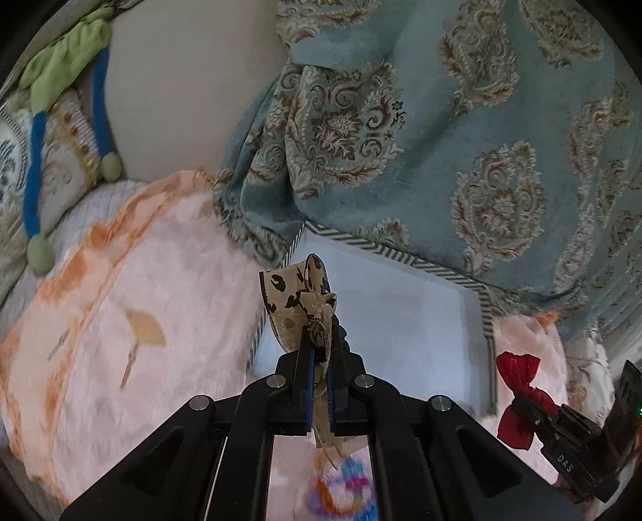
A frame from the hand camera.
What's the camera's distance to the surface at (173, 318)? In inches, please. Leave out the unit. 10
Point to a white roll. not in the image
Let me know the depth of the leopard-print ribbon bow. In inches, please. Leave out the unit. 5
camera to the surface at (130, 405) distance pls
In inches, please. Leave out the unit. 7
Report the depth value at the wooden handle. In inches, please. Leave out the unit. wooden handle not found
